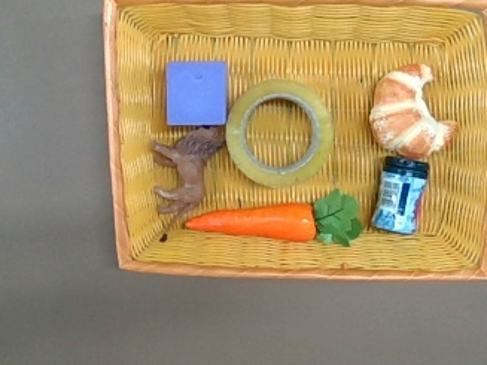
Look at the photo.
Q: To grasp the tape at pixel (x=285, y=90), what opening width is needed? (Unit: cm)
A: 11.4 centimeters
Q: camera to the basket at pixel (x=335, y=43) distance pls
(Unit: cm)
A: 62.4 centimeters
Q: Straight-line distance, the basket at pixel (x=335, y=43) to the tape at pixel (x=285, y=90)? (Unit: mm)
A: 77 millimeters
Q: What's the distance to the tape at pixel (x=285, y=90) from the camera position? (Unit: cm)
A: 61.4 centimeters
